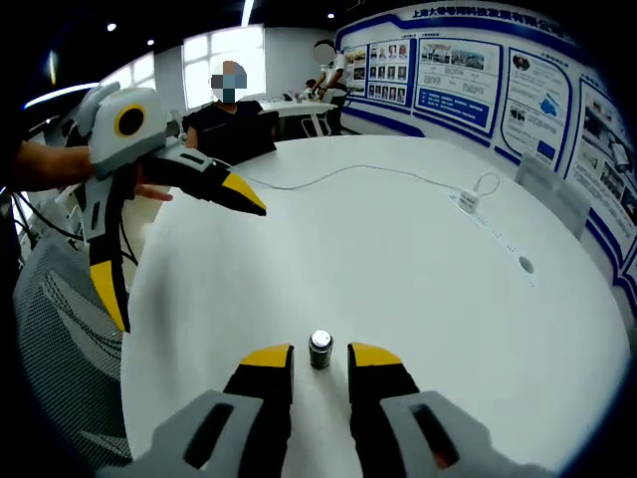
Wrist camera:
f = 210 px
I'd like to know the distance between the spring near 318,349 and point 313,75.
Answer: 4.85 m
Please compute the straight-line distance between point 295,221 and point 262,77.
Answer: 4.47 m
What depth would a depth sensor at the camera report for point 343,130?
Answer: 3.92 m
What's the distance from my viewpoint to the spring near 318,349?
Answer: 0.12 m
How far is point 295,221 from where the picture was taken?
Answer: 0.30 m
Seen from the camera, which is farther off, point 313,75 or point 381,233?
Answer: point 313,75
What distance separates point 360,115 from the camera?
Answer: 3.28 m
